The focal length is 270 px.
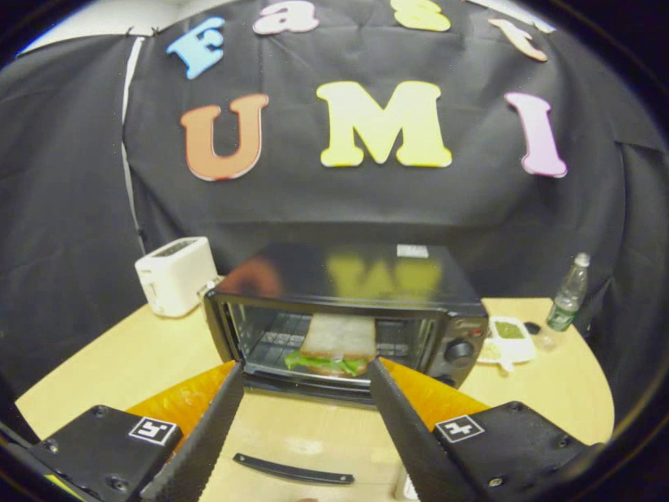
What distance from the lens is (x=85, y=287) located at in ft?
1.845

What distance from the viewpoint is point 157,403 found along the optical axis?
77mm

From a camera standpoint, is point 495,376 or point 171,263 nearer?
point 495,376

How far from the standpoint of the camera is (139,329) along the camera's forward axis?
52.8 cm

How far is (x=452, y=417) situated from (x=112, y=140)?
1027 millimetres

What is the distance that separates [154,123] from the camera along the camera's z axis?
59.1 cm

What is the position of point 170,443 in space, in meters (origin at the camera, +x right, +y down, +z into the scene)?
(-0.051, 0.073, 0.050)

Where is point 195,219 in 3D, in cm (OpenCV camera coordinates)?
(-43.7, -12.0, 73.4)

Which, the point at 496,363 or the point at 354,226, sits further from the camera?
the point at 354,226

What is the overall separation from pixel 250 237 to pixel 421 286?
1.838 feet

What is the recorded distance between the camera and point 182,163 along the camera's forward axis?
672 millimetres

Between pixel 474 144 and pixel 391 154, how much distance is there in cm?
26.3

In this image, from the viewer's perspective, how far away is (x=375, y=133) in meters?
0.668

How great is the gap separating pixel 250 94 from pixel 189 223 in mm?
510

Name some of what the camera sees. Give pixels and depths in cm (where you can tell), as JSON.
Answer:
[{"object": "black electric oven", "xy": [342, 279], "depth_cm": 36.1}, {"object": "wooden table", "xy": [131, 364], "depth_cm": 39.5}, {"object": "white toaster", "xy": [172, 275], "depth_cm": 54.8}, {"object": "plastic bottle", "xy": [568, 295]}]

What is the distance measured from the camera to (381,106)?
645mm

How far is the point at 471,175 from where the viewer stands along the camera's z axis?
2.122 ft
